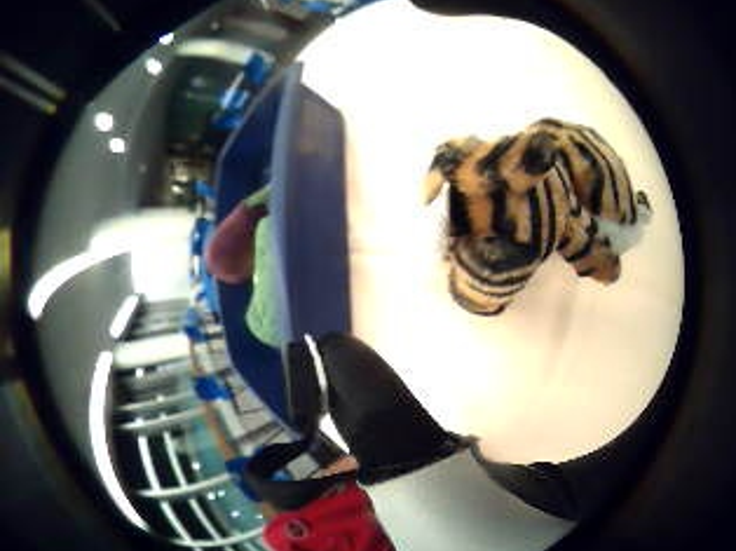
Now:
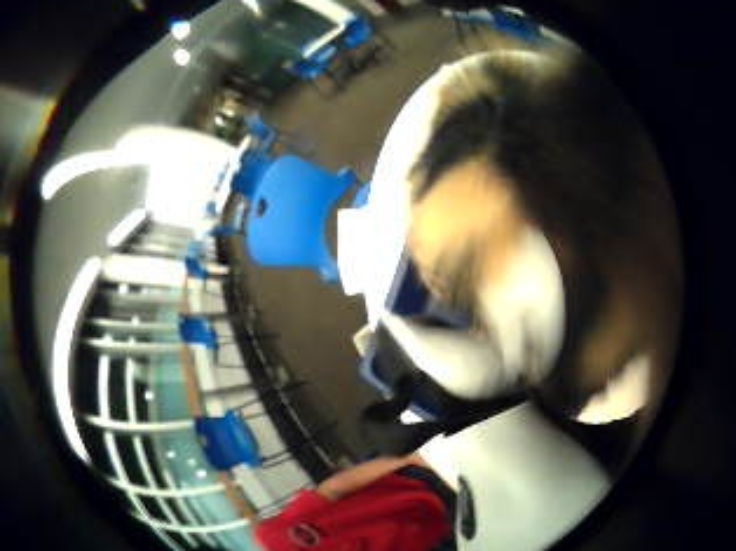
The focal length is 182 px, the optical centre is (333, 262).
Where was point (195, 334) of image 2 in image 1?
[210, 390]
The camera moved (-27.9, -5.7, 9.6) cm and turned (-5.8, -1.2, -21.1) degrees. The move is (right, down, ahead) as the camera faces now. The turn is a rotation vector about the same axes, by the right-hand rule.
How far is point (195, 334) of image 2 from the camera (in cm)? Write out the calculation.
In image 1: (210, 390)
Lens distortion: too large to triangulate
Estimated depth: about 150.7 cm
